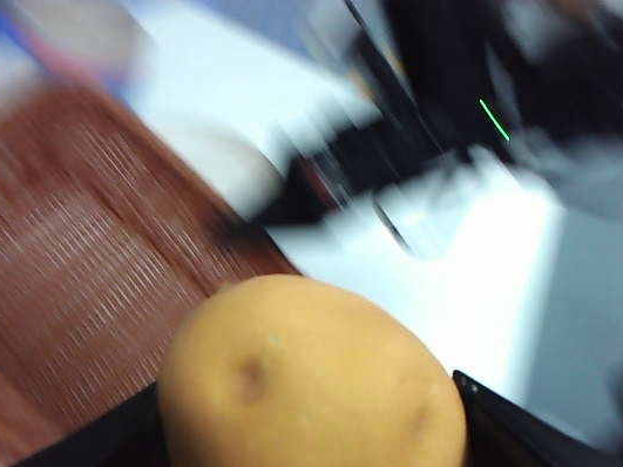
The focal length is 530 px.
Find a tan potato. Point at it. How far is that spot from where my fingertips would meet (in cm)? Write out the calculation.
Where the fingertips would meet: at (314, 390), depth ≈ 13.3 cm
Tan potato: at (315, 421), depth ≈ 8.7 cm
Forward = object depth - fingertip depth = 8.7 - 13.3 = -4.6 cm
Right of the fingertips ≈ 0.0 cm
Down from the fingertips ≈ -0.4 cm
Straight-line distance = √(forward² + right² + down²) = √((-4.6)² + 0.0² + (-0.4)²) = 4.6 cm
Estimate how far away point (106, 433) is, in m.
0.098
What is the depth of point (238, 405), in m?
0.090
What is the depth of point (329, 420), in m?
0.087
